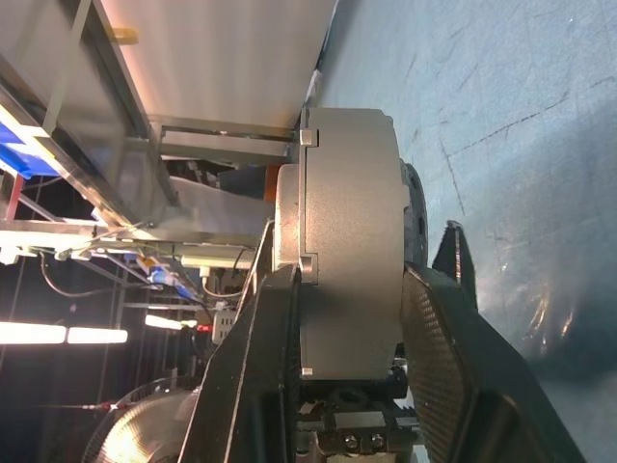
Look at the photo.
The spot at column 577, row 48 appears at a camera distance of 15 cm.
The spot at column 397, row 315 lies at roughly 10 cm from the camera.
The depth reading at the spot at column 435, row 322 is 7 cm.
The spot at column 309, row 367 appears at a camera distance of 11 cm.
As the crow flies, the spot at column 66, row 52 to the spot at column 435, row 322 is 66 cm.
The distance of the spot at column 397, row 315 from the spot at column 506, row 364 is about 4 cm.
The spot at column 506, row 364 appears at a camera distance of 6 cm.
